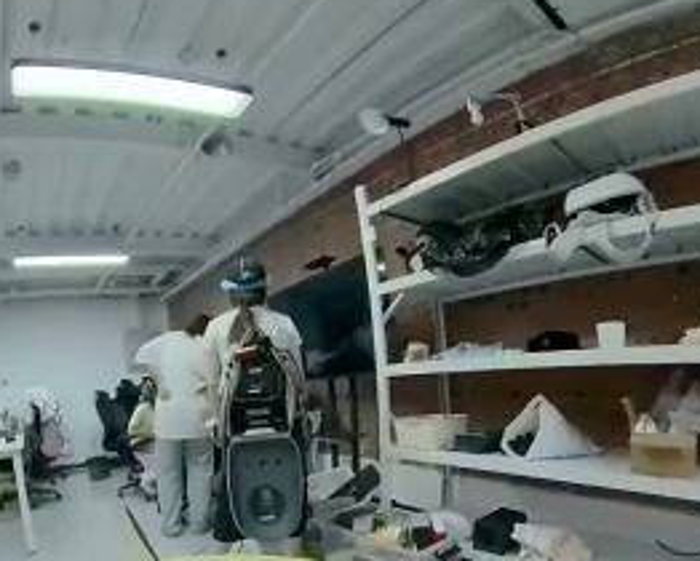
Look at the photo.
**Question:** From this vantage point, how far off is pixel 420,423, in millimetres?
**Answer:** 2152 millimetres.

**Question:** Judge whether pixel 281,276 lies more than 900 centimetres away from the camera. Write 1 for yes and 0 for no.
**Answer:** 0

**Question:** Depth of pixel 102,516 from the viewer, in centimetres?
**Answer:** 270.9 centimetres.

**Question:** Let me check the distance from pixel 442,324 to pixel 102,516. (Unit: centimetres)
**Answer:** 325.0 centimetres.

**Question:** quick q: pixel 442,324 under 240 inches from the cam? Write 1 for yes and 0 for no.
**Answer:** 1

